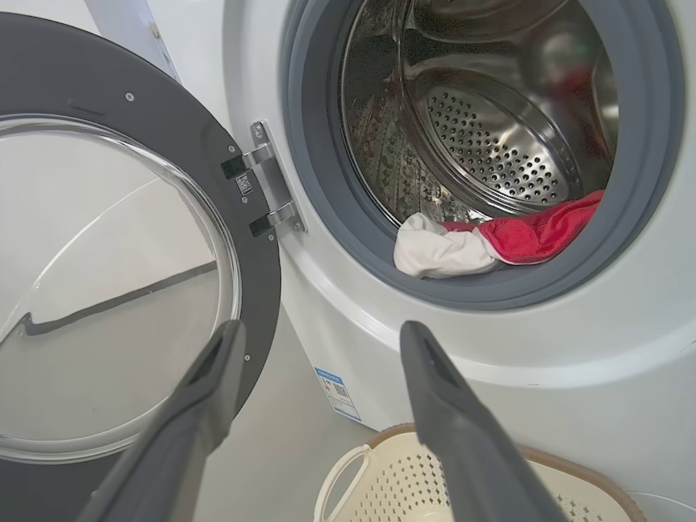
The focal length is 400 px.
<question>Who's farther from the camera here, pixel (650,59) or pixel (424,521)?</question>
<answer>Pixel (424,521)</answer>
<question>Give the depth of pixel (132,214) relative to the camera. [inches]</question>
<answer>Approximately 15.0 inches</answer>
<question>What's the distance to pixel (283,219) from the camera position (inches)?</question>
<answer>Approximately 18.6 inches</answer>
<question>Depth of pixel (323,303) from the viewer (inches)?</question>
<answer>Approximately 20.6 inches</answer>
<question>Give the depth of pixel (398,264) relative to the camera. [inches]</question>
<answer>Approximately 16.9 inches</answer>
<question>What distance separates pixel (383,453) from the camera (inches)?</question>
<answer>Approximately 18.2 inches</answer>
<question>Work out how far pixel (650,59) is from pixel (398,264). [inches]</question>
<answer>Approximately 10.3 inches</answer>
